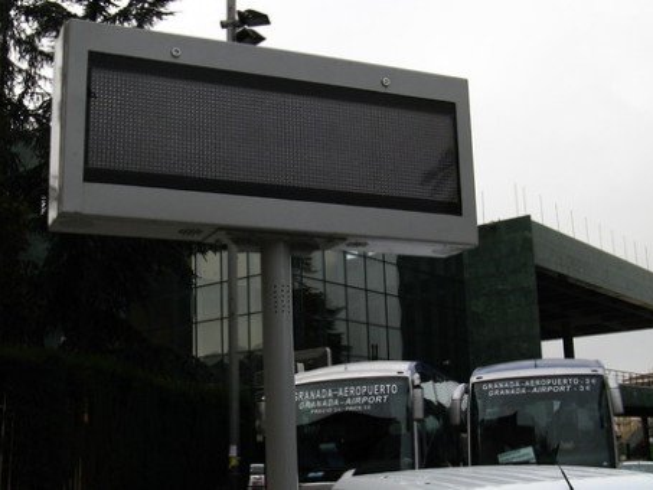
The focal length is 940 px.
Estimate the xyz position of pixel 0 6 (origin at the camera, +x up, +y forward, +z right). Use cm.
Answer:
(534, 2080, -729)

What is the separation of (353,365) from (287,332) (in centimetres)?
1053

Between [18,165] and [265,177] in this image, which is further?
[18,165]

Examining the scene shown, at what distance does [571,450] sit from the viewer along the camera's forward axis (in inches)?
585

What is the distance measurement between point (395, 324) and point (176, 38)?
35182mm

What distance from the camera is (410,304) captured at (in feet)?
135

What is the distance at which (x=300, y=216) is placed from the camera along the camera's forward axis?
507 cm

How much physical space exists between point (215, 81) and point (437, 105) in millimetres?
1421

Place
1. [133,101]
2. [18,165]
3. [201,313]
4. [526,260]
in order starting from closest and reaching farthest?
[133,101] < [18,165] < [201,313] < [526,260]

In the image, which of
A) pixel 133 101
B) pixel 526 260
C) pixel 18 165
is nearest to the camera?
pixel 133 101

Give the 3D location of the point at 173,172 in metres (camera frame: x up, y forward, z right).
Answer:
(0.38, 4.85, -0.79)

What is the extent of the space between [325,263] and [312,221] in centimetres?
3114

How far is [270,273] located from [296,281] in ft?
94.8

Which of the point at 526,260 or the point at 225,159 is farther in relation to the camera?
the point at 526,260

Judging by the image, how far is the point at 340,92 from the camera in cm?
542

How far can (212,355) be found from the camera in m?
35.6

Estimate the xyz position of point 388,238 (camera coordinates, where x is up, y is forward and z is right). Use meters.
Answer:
(0.04, 5.31, 0.35)

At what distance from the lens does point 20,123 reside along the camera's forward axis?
19.9m

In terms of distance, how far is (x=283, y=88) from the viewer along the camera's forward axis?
5237 mm

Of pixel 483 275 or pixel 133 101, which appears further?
pixel 483 275

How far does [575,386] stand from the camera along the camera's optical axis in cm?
1524

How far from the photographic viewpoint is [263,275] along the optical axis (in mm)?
5545

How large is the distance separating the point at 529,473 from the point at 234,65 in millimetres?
2743
